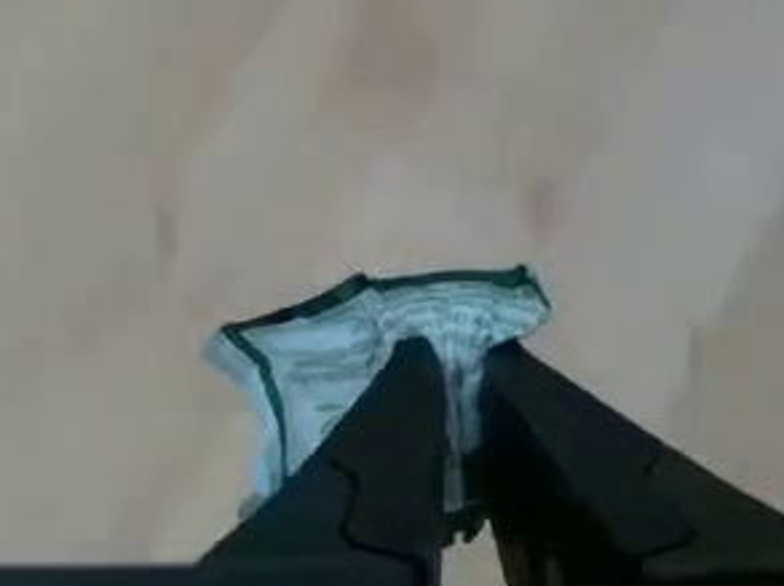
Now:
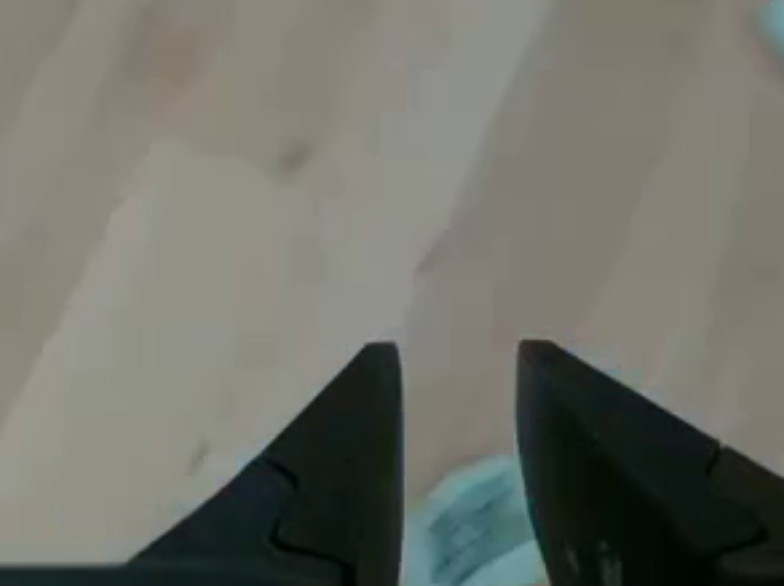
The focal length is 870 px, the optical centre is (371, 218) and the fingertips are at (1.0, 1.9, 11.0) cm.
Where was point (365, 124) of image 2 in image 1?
[627, 164]
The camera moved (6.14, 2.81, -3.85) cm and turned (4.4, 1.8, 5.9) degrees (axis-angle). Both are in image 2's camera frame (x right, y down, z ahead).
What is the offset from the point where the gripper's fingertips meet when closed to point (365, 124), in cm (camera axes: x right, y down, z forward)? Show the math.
In image 1: (627, 164)
Lens distortion: small
Corrected for the turn = (627, 164) rotated by (-4.4, -1.8, -5.9) degrees = (594, 207)
Disparity in x = 594 - 365 = 229 px
Pixels from centre = 594 - 371 = 223 px
Depth = (focal length * move right - pixels from centre * move ahead) / disparity = (870 * 6.14 - 223 * (-3.85)) / 229 = (5341.8 - (-858.55)) / 229 = 6200.35 / 229 = 27.1 cm
Right of the camera = (x - centre x) * depth / focal length = (365 - 371) * 27.1 / 870 = -0.2 cm
Down from the camera = (y - centre y) * depth / focal length = (124 - 218) * 27.1 / 870 = -2.9 cm
From the fingertips = (right, down, depth) - fingertips = (-0.2, -2.9, 27.1) - (1.0, 1.9, 11.0) = (-1.2, -4.8, 16.1) cm
Between the fingers? no
